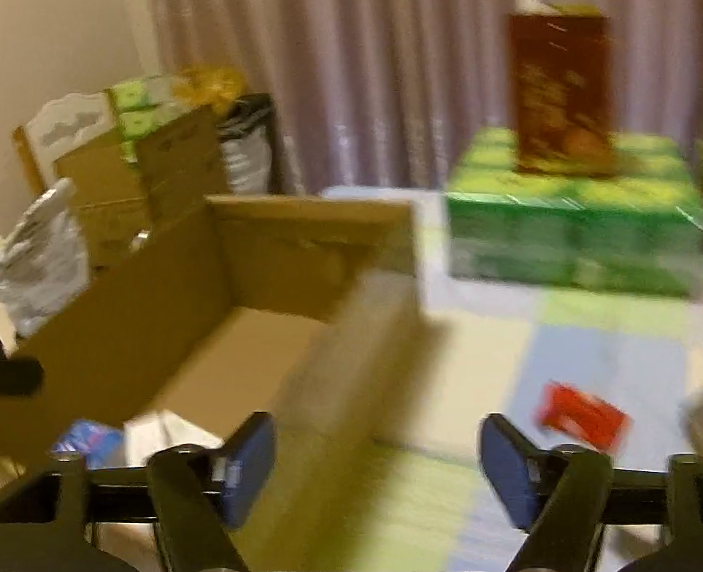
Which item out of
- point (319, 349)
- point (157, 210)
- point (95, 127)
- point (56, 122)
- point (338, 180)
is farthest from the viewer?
point (338, 180)

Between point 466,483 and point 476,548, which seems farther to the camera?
point 466,483

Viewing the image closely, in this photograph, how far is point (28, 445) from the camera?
32.9 centimetres

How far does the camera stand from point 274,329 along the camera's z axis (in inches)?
21.00

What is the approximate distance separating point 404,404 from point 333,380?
133 mm

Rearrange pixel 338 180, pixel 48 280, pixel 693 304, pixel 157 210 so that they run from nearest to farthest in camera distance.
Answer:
pixel 693 304, pixel 48 280, pixel 157 210, pixel 338 180

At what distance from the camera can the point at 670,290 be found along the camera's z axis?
477 millimetres

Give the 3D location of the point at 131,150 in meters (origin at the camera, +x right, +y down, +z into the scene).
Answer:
(-0.486, -0.297, 1.114)

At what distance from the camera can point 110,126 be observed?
1468 mm

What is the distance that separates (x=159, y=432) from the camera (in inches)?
13.08

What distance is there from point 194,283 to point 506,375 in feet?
0.970

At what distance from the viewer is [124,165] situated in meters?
1.118

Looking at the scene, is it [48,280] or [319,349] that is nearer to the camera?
[319,349]

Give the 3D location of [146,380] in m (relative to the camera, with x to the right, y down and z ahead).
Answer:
(-0.180, 0.081, 0.450)

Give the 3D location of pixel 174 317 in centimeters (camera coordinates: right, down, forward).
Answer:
(-16.2, 2.8, 48.2)

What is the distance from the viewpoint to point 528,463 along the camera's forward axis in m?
0.096

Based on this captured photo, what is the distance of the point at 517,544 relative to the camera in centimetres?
30.0

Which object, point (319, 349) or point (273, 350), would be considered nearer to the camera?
point (319, 349)

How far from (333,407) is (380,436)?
0.100 meters

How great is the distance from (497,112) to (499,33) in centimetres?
23.4

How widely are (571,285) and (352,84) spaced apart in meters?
1.215

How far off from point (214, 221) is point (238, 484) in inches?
17.72

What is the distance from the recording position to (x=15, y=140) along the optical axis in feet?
3.911
